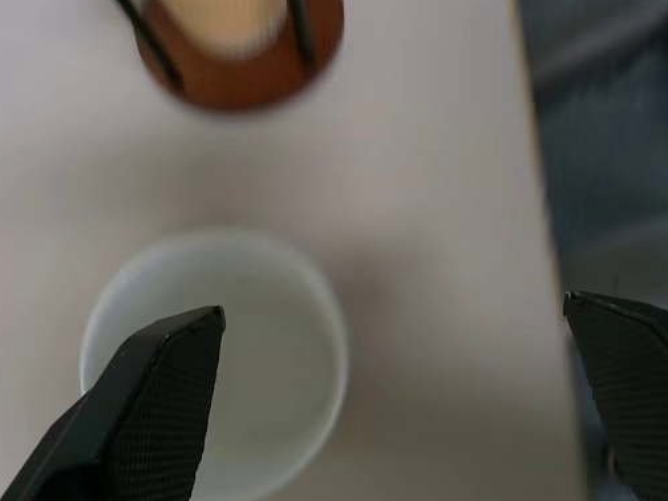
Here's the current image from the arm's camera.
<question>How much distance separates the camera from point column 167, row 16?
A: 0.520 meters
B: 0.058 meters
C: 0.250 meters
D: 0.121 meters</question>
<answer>C</answer>
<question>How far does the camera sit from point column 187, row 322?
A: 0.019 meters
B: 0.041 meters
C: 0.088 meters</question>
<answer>C</answer>
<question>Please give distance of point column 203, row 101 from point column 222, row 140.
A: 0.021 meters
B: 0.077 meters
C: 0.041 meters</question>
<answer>A</answer>
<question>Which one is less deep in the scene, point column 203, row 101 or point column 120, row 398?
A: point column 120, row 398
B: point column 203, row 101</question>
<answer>A</answer>
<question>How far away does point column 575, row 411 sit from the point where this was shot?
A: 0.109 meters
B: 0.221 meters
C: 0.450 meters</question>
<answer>B</answer>
